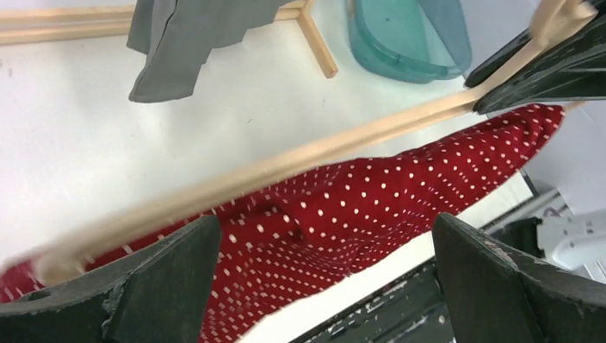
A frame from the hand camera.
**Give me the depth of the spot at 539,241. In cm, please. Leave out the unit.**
47.3

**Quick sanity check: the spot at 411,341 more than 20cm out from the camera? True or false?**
True.

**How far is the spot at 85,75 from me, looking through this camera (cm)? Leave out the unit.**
51.4

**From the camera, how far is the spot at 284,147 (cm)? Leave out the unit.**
57.5

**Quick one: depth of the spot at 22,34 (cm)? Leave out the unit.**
49.0

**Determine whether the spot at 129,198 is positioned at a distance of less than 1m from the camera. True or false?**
True.

